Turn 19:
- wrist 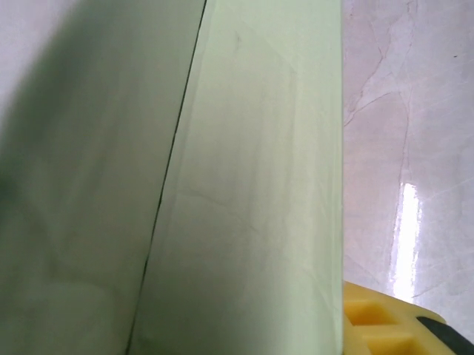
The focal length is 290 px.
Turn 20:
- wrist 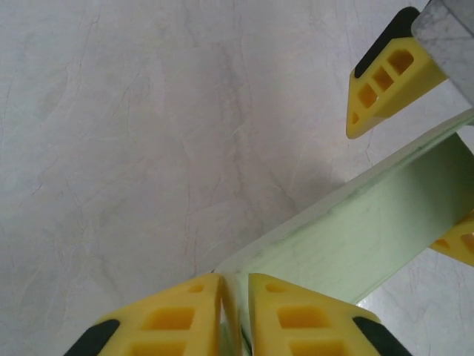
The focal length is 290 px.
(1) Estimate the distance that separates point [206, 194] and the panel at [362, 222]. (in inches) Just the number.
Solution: 5.1
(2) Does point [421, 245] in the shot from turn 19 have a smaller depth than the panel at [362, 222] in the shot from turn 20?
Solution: no
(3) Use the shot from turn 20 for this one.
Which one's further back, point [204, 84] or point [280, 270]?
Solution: point [204, 84]
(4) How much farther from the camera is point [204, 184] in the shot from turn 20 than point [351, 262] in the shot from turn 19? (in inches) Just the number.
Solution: 2.7
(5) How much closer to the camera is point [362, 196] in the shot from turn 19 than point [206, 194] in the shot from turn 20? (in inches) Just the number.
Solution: 2.1
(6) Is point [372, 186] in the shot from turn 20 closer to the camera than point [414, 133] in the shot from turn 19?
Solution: yes
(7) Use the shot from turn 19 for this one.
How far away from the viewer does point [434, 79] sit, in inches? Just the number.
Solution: 7.6
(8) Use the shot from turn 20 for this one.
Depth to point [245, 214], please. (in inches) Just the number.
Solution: 8.8
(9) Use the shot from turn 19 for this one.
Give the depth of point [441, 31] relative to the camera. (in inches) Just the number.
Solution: 8.2
